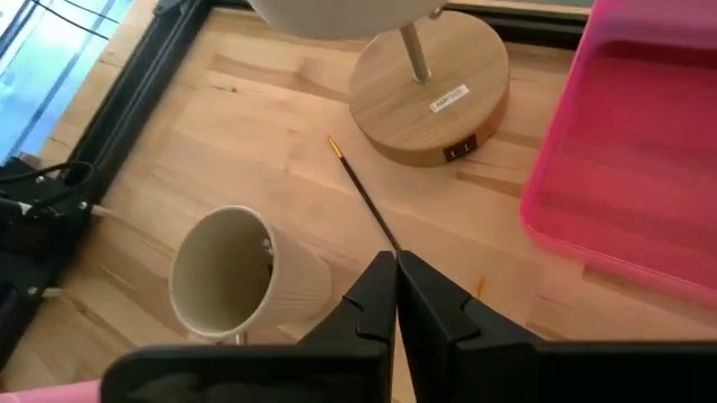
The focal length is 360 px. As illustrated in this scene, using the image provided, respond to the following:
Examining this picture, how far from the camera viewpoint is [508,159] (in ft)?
0.98

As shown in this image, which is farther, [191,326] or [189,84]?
[189,84]

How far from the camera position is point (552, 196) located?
279mm

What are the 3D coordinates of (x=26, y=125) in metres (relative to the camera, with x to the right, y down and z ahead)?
(-2.008, -0.448, 2.125)

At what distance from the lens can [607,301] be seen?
0.25 m

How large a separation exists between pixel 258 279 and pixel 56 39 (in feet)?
9.79

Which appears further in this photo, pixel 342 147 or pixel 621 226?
pixel 342 147

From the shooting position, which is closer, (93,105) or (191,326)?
(191,326)

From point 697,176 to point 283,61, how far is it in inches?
15.60

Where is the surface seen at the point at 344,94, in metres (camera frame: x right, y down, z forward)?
(-0.022, -0.111, 0.377)

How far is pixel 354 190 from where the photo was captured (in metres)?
0.34

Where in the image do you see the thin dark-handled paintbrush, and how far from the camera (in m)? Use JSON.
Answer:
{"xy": [368, 202], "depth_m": 0.327}

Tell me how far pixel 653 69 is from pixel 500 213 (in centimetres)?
16.3

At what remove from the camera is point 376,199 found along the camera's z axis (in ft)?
1.07

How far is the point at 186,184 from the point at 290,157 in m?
0.14

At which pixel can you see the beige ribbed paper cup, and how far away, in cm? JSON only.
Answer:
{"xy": [243, 275], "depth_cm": 28.4}

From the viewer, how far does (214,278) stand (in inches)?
10.29

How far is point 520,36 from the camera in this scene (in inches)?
12.75

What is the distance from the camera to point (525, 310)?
262 millimetres
